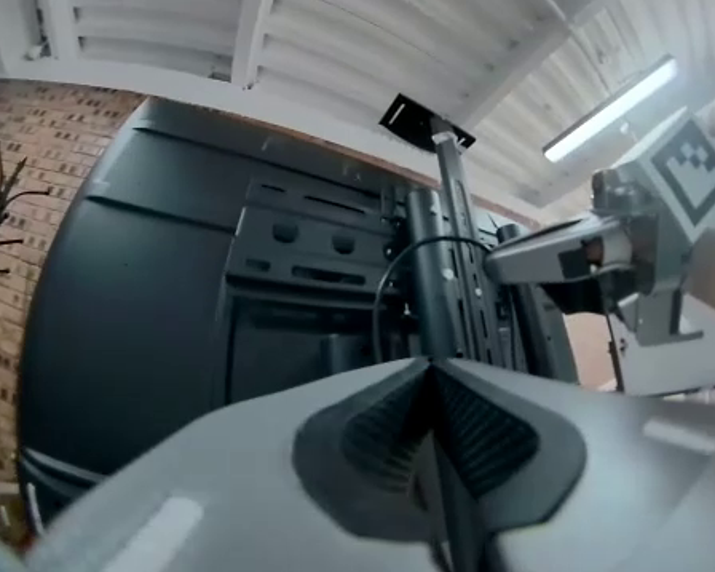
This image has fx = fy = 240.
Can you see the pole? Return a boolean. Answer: true
